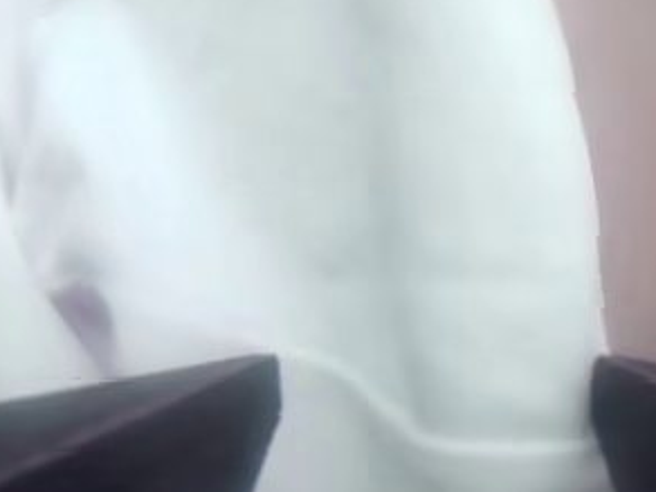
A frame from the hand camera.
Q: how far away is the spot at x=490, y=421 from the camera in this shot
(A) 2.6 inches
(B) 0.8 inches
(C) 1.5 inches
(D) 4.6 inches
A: D
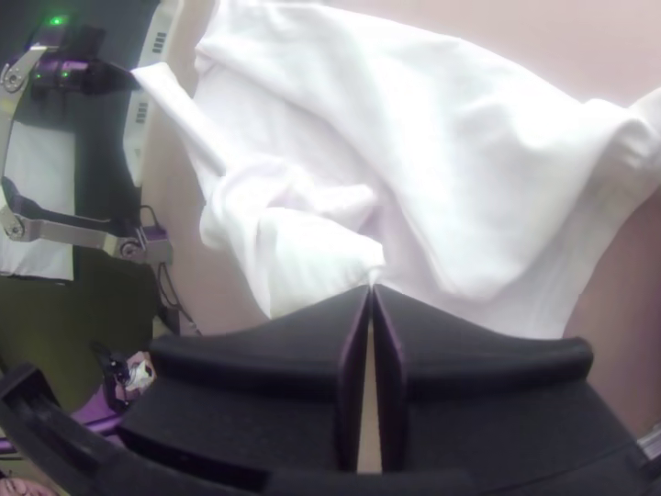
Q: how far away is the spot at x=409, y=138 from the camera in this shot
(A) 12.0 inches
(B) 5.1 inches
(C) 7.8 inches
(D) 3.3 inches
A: C
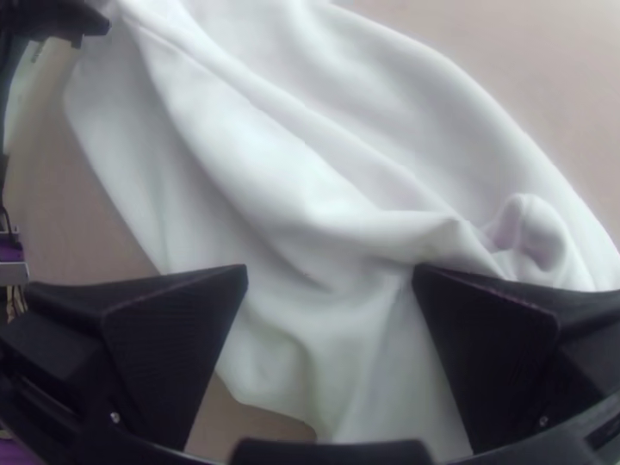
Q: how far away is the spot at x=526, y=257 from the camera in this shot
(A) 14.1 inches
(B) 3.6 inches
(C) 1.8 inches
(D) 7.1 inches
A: B
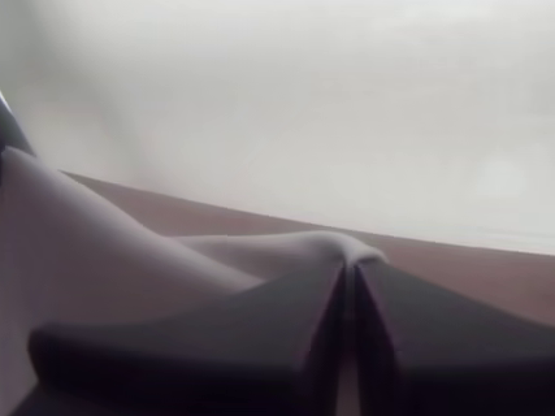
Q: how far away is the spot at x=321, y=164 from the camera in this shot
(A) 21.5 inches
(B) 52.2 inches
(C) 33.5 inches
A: A
